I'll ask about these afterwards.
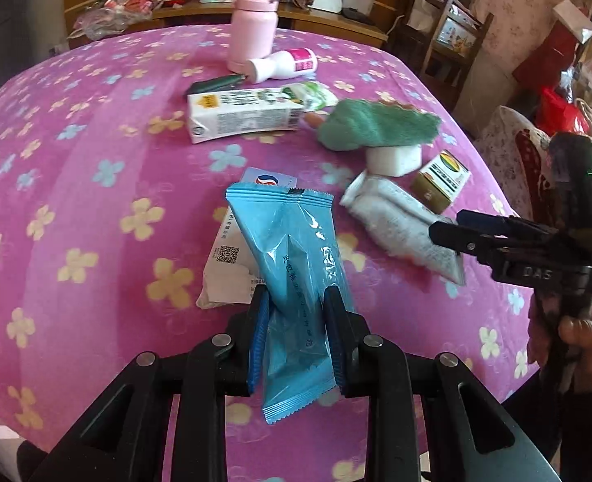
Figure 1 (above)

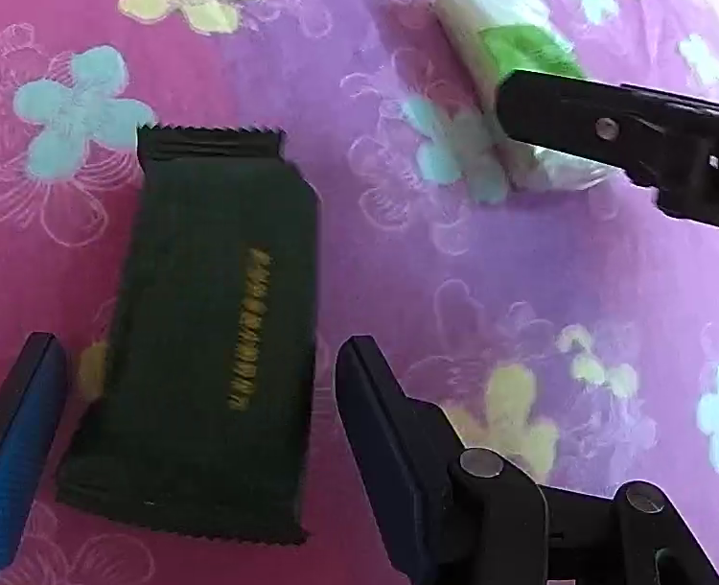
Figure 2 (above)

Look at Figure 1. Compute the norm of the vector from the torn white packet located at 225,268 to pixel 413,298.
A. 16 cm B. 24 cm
A
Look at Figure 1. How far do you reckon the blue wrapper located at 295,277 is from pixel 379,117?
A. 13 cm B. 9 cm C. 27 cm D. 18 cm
D
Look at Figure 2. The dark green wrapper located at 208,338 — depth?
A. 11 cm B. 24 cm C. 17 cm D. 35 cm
A
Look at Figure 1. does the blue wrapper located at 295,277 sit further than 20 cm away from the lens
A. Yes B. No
B
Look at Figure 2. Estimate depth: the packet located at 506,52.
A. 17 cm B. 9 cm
A
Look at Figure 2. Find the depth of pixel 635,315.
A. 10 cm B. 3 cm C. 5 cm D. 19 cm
D
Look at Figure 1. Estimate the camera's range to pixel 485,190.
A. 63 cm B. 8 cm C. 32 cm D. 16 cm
C
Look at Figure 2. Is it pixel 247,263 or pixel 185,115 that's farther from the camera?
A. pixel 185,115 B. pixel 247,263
A
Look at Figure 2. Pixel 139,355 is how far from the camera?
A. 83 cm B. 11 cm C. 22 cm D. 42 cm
B
